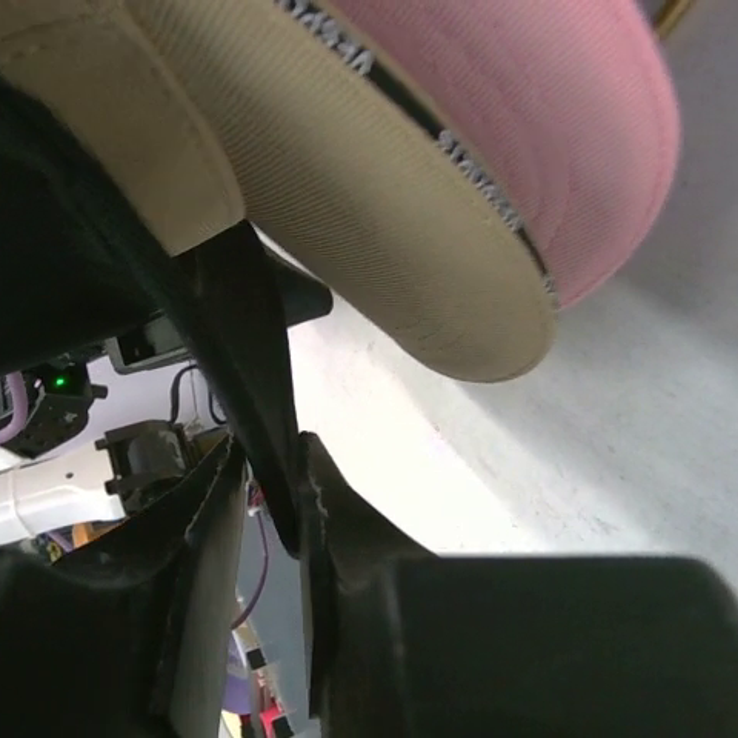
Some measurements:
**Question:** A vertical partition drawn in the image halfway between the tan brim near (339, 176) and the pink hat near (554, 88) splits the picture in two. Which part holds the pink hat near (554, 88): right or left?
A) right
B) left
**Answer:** A

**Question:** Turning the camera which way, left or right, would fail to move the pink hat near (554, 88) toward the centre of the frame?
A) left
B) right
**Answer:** A

